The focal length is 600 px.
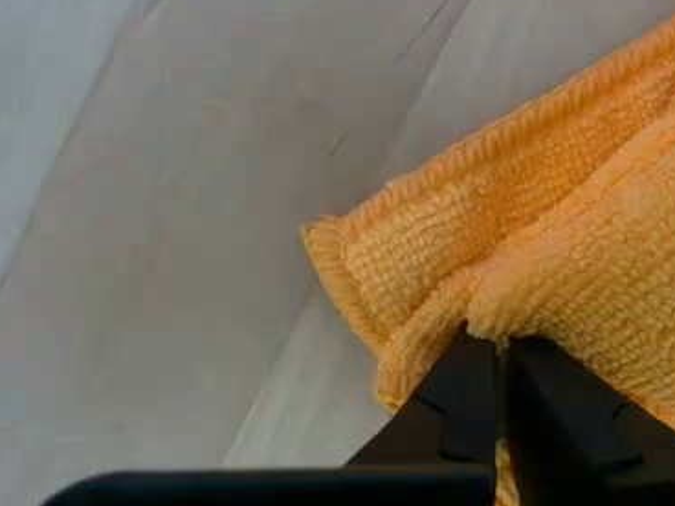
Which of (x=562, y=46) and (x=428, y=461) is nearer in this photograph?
(x=428, y=461)

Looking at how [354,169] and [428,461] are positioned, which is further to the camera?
[354,169]

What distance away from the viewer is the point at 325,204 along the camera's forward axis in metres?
0.097

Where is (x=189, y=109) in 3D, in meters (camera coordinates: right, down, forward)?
(-0.021, -0.021, 0.094)

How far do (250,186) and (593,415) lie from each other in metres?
0.060

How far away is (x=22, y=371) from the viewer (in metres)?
0.102

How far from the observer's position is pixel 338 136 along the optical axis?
94 mm

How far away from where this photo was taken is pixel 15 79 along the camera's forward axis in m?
0.093

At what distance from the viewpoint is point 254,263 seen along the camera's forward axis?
0.325 ft

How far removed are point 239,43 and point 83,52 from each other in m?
0.022

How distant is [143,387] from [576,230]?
75 millimetres

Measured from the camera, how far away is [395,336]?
4.06 inches

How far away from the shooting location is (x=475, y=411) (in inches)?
2.73

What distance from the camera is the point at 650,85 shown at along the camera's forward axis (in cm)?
9.4

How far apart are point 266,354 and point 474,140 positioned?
5.0 centimetres

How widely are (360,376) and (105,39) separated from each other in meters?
0.065

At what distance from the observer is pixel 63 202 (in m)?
0.097

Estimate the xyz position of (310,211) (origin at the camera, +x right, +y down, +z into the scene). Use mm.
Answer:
(-4, -7, 97)

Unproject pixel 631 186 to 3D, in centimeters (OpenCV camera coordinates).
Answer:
(4.7, -1.1, 9.0)
